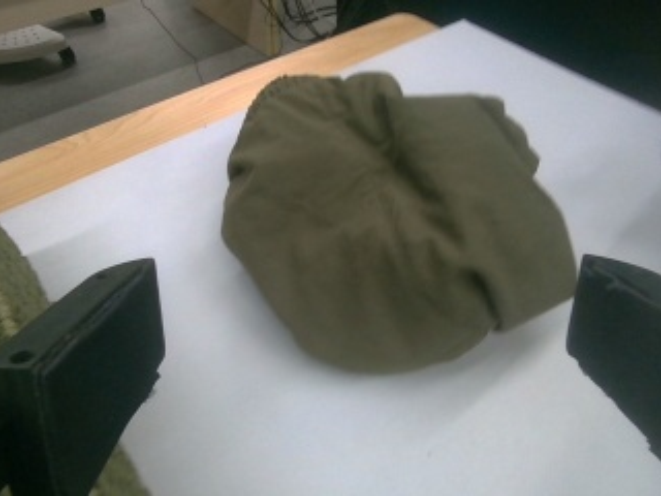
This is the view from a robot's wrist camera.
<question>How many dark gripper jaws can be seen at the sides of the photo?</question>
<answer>Two</answer>
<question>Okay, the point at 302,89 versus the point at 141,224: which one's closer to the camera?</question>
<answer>the point at 302,89</answer>
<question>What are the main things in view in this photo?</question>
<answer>An olive green piece of fabric, a white-topped table with a wooden edge, dark gripper jaws, a textured greenish item at the left edge, and cables and casters in the background.</answer>
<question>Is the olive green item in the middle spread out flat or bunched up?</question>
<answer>It is bunched up in a crumpled heap.</answer>
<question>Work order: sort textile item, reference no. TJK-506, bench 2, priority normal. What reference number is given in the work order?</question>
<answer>TJK-506</answer>
